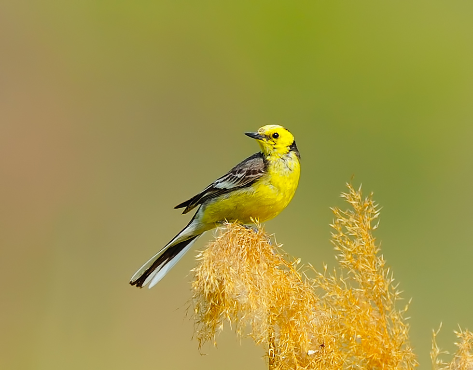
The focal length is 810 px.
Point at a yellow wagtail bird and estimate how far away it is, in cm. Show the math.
Location: (234, 198)
Edge pixels: (131, 283), (296, 146)
Size in the image = sqrt((296 - 131)^2 + (283 - 146)^2) = 214 px
Real size ≈ 14.3 cm
Depth = focal length * real size / size in the image = 810 * 14.3 / 214 = 54.1 cm
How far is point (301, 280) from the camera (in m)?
0.352
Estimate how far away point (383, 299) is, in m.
0.340
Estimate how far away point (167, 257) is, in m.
0.521
